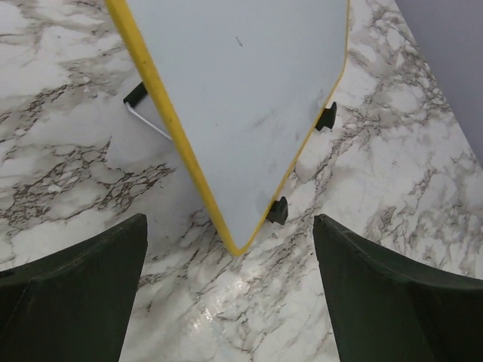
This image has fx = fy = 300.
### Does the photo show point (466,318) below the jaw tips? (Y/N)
Y.

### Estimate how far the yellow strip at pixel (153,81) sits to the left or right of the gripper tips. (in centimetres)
Close to 2.9 cm left.

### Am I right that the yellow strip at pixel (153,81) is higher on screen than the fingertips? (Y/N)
Y.

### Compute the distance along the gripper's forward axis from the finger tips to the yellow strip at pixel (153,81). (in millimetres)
Close to 26 mm.

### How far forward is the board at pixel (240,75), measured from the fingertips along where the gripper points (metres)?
0.077 m ahead.

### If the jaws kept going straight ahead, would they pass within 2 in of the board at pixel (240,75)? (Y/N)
Y

